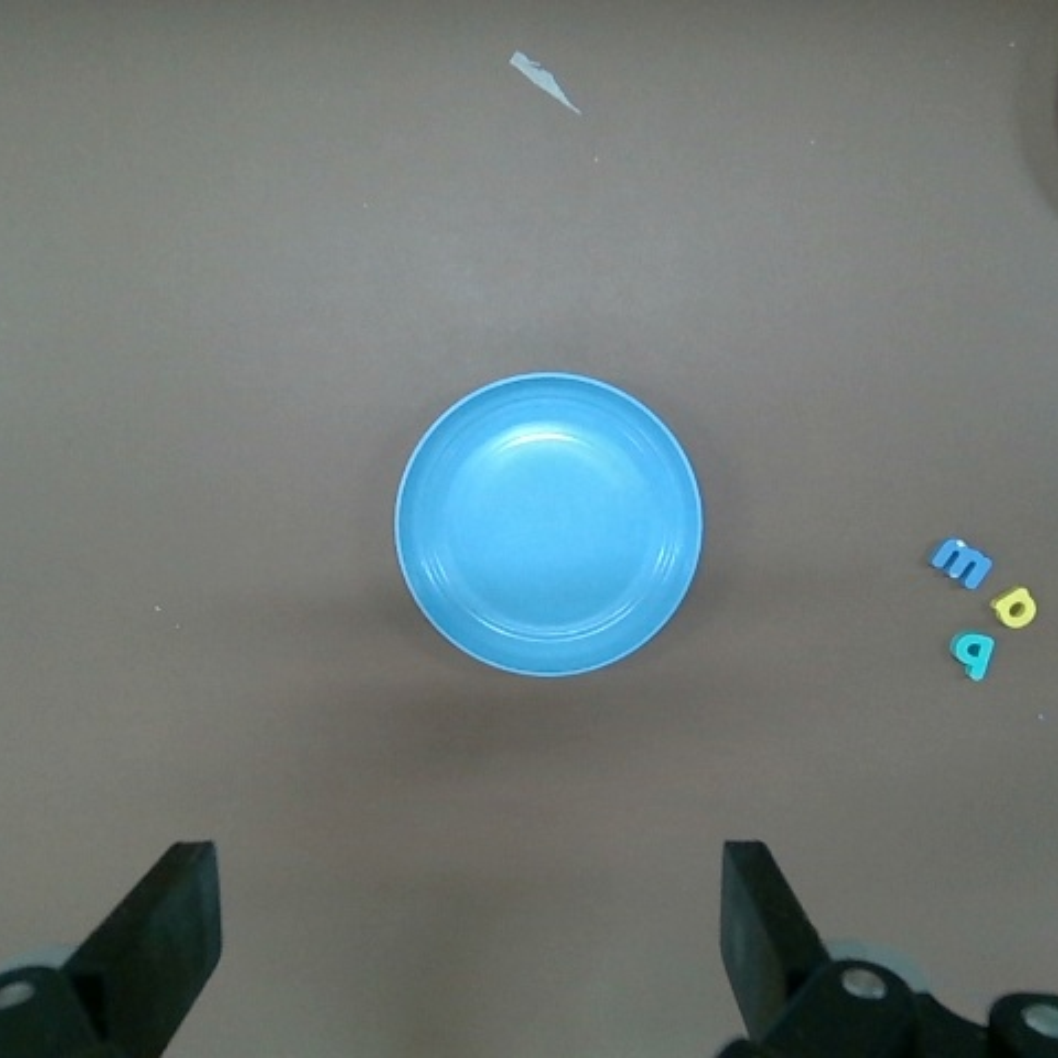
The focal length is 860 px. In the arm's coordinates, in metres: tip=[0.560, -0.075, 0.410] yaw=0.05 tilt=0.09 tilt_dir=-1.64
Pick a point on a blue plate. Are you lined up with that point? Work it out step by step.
Blue plate: pixel (547, 530)
Where the gripper would land: (517, 525)
Offset right in the picture ≈ 0.020 m
Offset up in the picture ≈ -0.003 m
Picture right, in the arm's axes = (cos(yaw), sin(yaw)) = (cos(0.05), sin(0.05)) = (0.999, 0.050)
Picture up, in the arm's axes = (-sin(yaw), cos(yaw)) = (-0.050, 0.999)
Move = offset right · picture right + offset up · picture up = 0.020 · (0.999, 0.050) + (-0.003) · (-0.050, 0.999) = (0.020, -0.002) m
New position = tip + move = (0.560, -0.075) + (0.020, -0.002) = (0.580, -0.077) m
Distance to move = √(0.020² + (-0.002)²) = 0.02010 m
Lined up (within 0.02 m)? 0.02010 ≥ 0.02, so no
